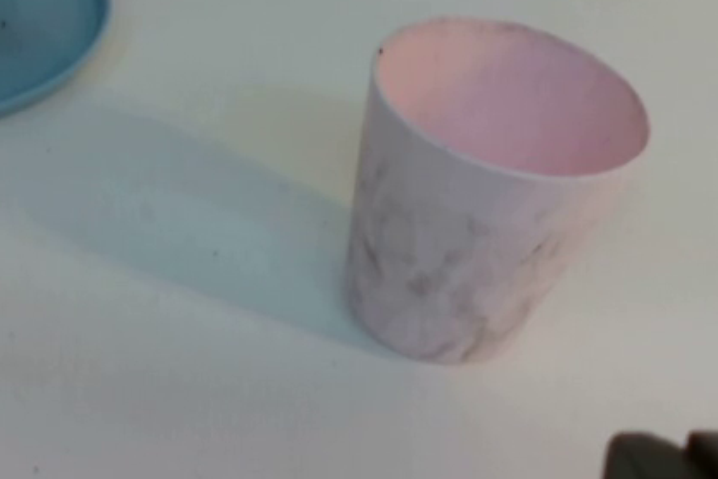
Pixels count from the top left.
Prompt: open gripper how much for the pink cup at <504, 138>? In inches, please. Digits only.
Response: 2.8

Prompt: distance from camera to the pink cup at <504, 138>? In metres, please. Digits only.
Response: 0.352

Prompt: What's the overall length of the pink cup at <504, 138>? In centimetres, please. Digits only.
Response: 10.8

